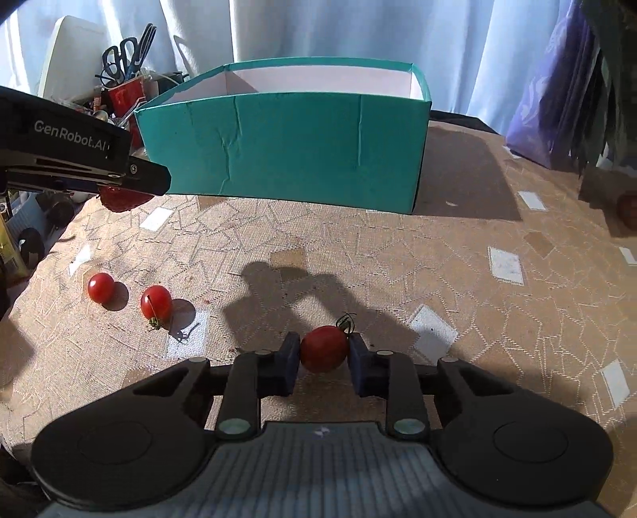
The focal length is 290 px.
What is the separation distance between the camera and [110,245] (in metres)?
0.26

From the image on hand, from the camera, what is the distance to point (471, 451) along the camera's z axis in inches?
1.75

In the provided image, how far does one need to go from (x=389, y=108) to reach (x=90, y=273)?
1.023ft

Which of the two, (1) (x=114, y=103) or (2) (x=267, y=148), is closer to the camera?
(2) (x=267, y=148)

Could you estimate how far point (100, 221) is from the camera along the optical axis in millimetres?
289

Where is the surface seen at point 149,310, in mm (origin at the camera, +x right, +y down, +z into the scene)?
(-123, 30, 186)

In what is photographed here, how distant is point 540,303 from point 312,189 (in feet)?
0.74

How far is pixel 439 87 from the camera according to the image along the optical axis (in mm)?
484

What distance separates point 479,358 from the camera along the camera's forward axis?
17.2 centimetres

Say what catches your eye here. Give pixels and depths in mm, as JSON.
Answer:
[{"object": "cherry tomato", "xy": [323, 347], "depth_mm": 120}, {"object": "strawberry", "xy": [119, 199], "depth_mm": 148}]

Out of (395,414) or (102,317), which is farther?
(102,317)

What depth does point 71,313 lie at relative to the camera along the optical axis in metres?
0.20

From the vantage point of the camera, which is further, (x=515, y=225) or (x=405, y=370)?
(x=515, y=225)

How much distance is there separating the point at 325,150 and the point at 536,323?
22.2 centimetres

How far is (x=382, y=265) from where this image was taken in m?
0.23

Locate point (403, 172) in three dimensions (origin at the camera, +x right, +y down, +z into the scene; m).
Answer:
(0.069, -0.081, 0.236)

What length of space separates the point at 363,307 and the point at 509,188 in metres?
0.26

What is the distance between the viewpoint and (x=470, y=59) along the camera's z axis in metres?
0.42
